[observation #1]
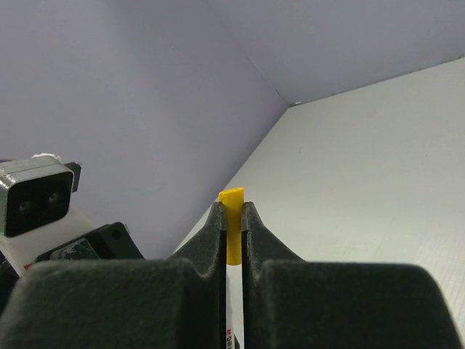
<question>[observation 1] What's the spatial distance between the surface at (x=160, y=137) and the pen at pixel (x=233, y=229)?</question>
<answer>About 72 cm</answer>
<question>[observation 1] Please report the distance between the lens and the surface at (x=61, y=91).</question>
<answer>About 68 cm</answer>
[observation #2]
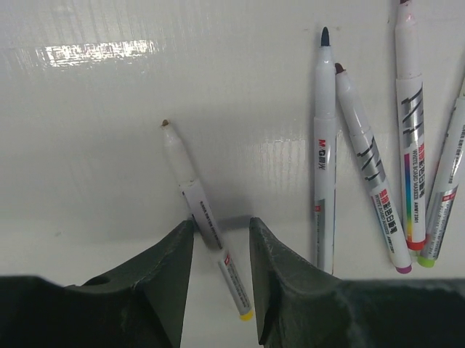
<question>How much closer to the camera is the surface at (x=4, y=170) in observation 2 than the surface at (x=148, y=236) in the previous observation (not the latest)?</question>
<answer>67 cm</answer>
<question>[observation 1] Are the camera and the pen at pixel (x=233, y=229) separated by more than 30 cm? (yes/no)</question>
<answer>No</answer>
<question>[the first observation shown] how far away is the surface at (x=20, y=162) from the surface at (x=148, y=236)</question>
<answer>About 65 cm</answer>
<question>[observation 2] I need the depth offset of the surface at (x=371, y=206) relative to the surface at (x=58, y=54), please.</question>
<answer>About 4 cm</answer>
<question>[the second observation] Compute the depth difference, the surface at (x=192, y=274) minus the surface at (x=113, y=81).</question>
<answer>About 5 cm</answer>
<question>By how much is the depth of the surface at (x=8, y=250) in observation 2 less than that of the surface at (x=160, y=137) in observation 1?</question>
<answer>65 cm</answer>
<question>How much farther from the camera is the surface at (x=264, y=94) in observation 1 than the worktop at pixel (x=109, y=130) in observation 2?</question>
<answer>83 cm</answer>
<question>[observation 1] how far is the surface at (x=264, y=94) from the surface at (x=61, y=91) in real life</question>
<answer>About 59 cm</answer>
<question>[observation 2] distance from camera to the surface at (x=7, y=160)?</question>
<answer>About 12 cm</answer>
